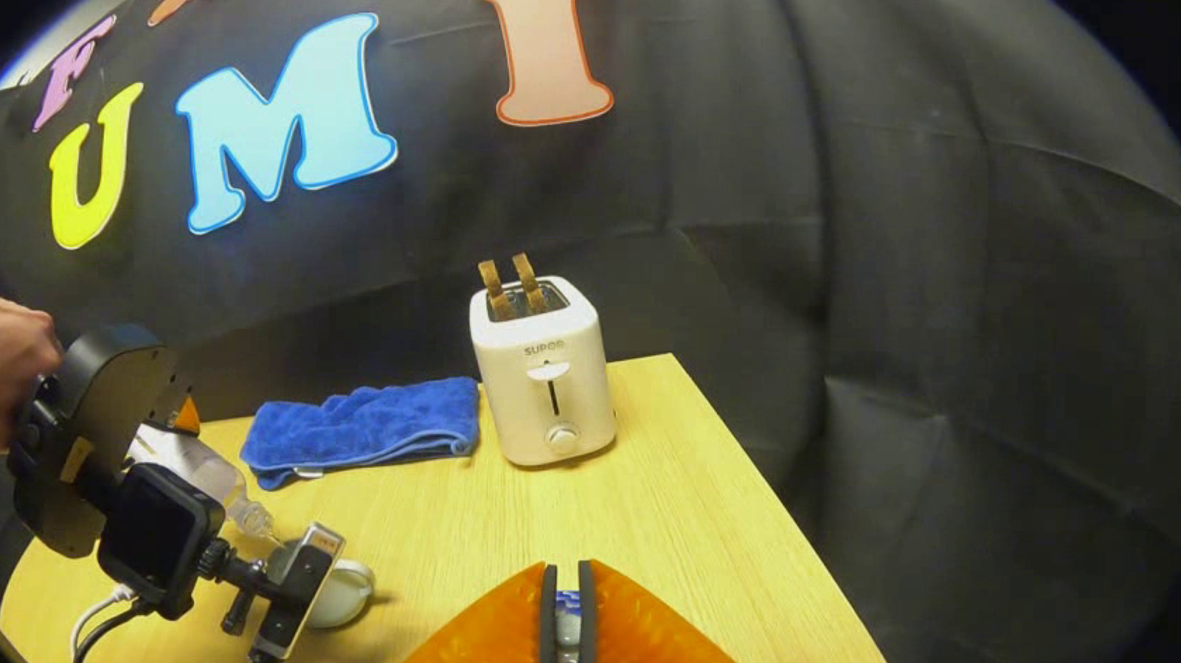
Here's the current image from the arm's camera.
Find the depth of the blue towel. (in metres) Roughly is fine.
0.52
